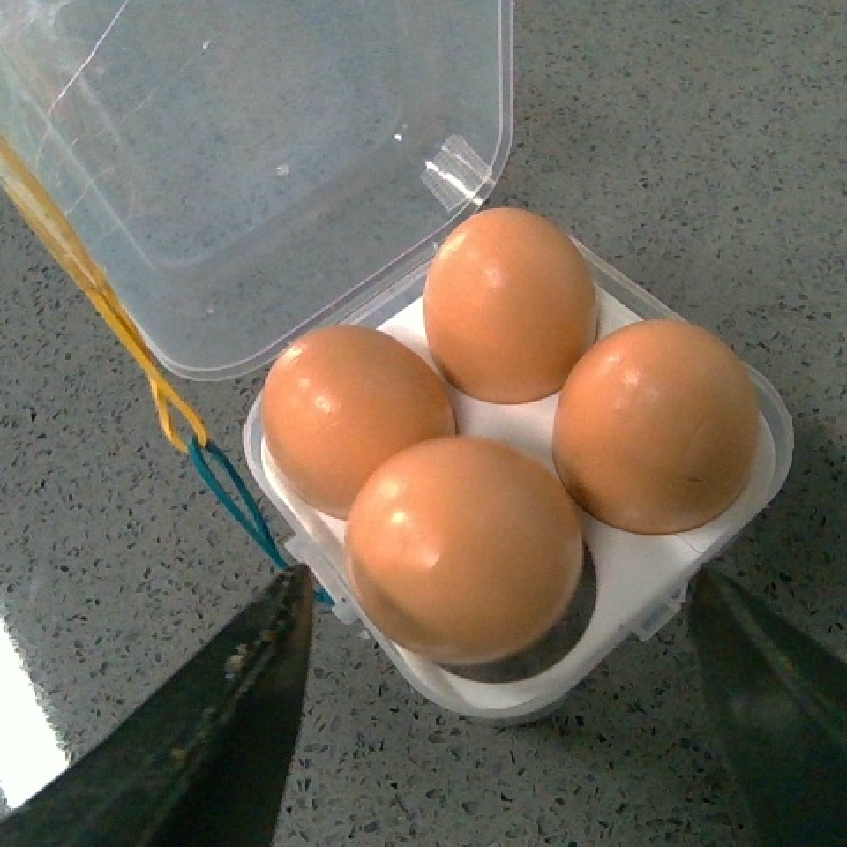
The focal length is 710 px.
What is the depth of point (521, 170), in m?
0.259
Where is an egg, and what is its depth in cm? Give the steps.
Position in the image: (657, 406)
Endpoints: (648, 531), (664, 320)
Size in pixels = √((664 − 648)² + (531 − 320)²) = 212 px
True size ≈ 4.3 cm
Depth = focal length × true size ÷ size in pixels = 710 × 4.3 ÷ 212 = 14.4 cm
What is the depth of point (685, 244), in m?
0.229
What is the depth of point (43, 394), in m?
0.233
